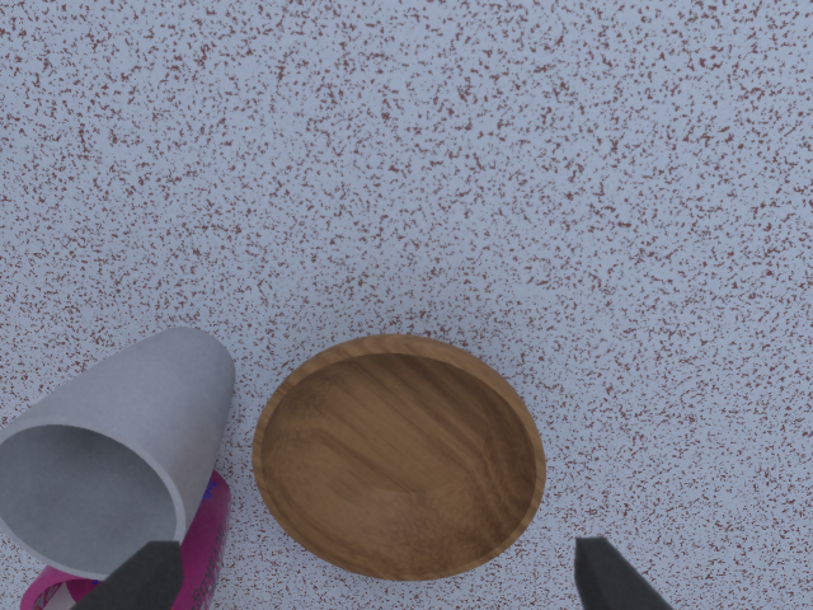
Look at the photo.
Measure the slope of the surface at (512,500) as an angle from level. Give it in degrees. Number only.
68
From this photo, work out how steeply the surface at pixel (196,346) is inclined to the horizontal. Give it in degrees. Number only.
78
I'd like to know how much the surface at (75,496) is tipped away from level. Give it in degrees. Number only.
84
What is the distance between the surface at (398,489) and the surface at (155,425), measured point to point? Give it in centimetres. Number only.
11.8
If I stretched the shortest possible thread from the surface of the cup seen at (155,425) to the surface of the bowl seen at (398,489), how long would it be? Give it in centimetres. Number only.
1.0
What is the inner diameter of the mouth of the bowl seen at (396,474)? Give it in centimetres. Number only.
10.0
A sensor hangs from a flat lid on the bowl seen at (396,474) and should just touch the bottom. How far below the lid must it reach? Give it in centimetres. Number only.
2.9
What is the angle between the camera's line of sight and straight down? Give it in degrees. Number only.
25
